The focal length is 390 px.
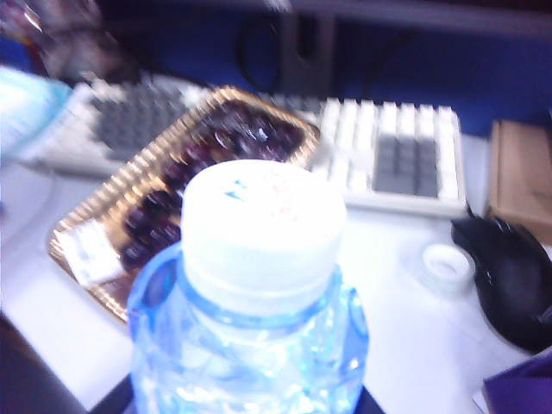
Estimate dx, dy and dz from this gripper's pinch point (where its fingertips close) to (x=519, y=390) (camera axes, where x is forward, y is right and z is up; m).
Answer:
(0.138, 0.152, -0.073)

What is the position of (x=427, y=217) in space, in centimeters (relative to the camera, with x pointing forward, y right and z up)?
(38.5, 14.3, -1.2)

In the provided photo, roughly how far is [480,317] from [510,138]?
24.0 cm

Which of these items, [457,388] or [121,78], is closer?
[457,388]

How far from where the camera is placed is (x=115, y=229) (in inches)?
13.28

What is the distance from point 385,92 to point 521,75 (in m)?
0.15

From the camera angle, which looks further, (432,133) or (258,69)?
(258,69)

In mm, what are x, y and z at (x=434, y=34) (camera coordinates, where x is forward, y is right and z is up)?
(433, 169, 189)

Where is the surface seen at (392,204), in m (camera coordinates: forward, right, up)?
(0.369, 0.105, 0.001)

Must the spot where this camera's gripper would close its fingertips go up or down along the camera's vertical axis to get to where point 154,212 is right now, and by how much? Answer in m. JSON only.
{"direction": "up", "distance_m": 0.031}

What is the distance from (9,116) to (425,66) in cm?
48.6

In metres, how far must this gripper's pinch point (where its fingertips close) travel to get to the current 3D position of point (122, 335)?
0.24

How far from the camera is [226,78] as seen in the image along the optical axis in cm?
57.6

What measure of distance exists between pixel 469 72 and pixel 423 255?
0.24 metres

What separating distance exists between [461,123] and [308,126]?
0.755 feet

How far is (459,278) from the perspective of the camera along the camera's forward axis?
31.6 centimetres

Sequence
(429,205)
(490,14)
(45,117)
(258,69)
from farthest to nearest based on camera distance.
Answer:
(258,69) → (45,117) → (429,205) → (490,14)

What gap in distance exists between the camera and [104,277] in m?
0.31

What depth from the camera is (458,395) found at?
0.26 m

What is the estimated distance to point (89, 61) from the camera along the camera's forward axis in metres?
0.53

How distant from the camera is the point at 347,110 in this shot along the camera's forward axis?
0.44 m

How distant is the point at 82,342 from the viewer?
0.974 feet

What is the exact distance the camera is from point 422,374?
10.76 inches

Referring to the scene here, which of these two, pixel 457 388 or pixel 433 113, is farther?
pixel 433 113

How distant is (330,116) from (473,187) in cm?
17.0

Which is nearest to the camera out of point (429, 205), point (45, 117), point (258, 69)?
point (429, 205)

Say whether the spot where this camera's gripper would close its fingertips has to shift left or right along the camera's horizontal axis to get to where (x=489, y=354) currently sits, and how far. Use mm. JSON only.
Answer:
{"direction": "right", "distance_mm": 159}
